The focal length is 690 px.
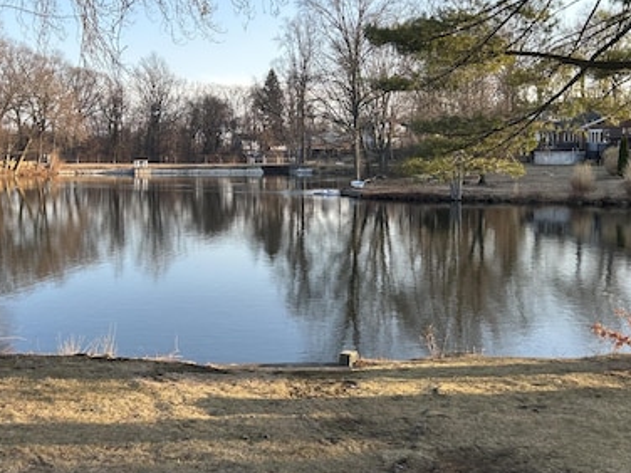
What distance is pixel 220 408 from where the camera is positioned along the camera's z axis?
15.4 ft

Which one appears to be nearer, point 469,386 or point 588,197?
point 469,386

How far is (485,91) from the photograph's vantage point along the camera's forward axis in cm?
980

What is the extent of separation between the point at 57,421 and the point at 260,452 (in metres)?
1.32

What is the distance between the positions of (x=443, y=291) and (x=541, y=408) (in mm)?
10318

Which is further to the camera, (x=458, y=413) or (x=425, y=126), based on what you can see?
(x=425, y=126)

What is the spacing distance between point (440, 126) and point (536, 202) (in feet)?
90.7

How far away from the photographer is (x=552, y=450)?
4.11m

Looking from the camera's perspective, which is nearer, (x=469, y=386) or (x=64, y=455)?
(x=64, y=455)

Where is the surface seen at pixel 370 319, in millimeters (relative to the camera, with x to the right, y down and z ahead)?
(983, 1504, 12801)

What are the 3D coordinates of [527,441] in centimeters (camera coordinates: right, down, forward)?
(125, 121, 425)

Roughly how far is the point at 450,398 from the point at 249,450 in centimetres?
182

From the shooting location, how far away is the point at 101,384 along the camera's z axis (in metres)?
5.11

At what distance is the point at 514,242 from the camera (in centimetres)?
2270

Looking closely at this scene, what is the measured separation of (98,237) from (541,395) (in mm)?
19617

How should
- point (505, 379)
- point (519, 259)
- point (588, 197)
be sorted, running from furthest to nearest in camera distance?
point (588, 197), point (519, 259), point (505, 379)

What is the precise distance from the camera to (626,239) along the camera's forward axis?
23.2 m

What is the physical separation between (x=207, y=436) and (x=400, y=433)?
1.18m

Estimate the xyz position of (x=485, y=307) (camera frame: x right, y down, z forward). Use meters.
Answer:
(3.27, 1.36, 13.69)

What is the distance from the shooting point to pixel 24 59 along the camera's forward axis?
51.5m

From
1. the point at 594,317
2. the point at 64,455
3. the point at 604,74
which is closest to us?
the point at 64,455

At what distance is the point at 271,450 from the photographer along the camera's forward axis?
3.96 metres

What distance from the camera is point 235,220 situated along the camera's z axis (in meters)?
28.8
